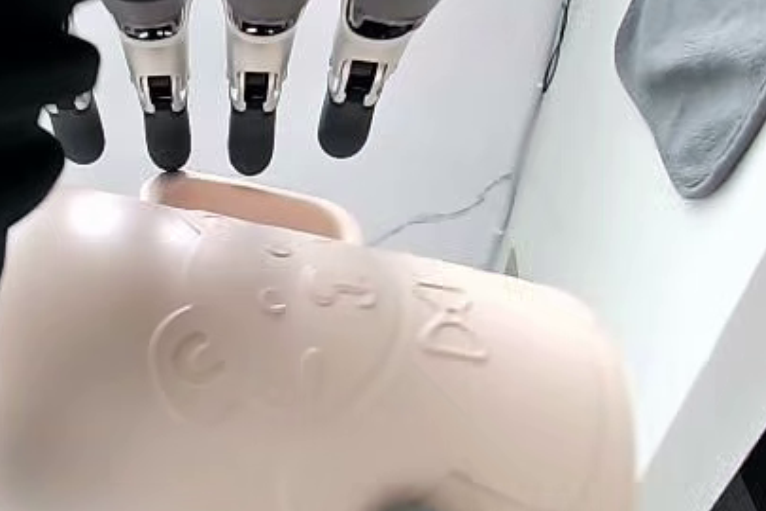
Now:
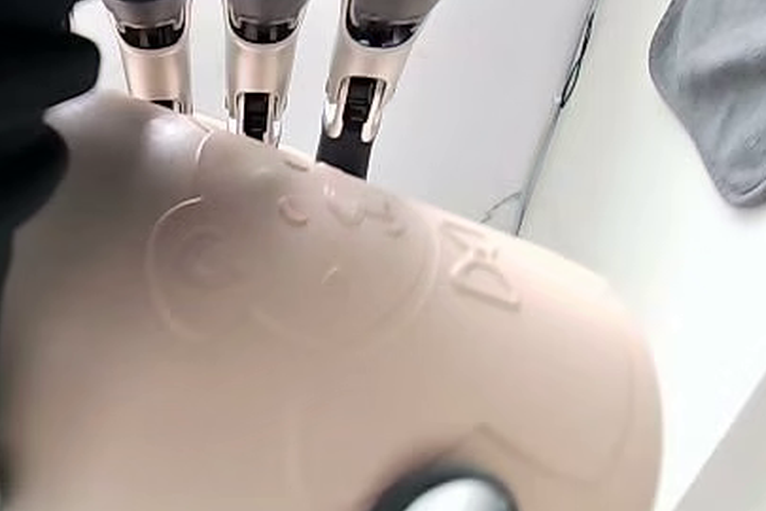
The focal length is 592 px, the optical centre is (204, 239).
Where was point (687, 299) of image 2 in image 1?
[650, 281]
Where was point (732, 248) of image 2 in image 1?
[685, 236]
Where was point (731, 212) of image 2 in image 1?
[682, 204]
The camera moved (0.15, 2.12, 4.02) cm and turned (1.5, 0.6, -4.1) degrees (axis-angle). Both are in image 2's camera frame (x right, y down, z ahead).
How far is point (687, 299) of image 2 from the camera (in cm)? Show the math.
Same point in image 1: (650, 281)
Lens distortion: small
Without the rotation = (650, 281) rotated by (-1.5, -0.6, 4.1) degrees = (637, 328)
Shift in x = 637 − 687 = -50 px
Pixels from centre = 637 − 204 = 433 px
Depth = (focal length × move right − pixels from centre × move ahead) / shift = (592 × 0.15 − 433 × 4.02) / (-50) = (88.8 − 1740.66) / (-50) = -1651.86 / (-50) = 33.0 cm
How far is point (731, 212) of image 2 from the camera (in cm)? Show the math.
Same point in image 1: (682, 204)
Lens distortion: small
Without the rotation = (682, 204) rotated by (-1.5, -0.6, 4.1) degrees = (672, 253)
Shift in x = 672 − 731 = -59 px
Pixels from centre = 672 − 204 = 468 px
Depth = (focal length × move right − pixels from centre × move ahead) / shift = (592 × 0.15 − 468 × 4.02) / (-59) = (88.8 − 1881.36) / (-59) = -1792.56 / (-59) = 30.4 cm
